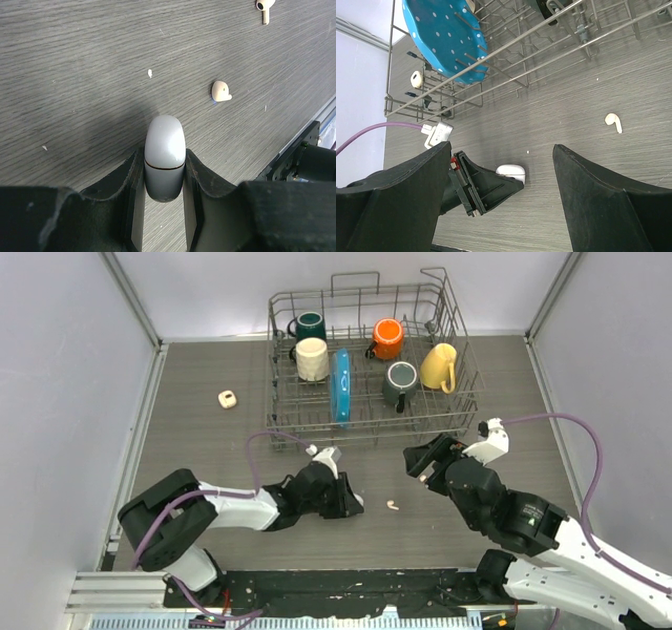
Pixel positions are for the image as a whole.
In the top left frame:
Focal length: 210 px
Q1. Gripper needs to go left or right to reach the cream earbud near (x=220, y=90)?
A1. My answer: right.

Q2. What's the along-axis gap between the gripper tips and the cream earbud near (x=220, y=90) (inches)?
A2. 2.3 in.

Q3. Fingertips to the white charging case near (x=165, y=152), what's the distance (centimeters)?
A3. The white charging case near (x=165, y=152) is 4.3 cm away.

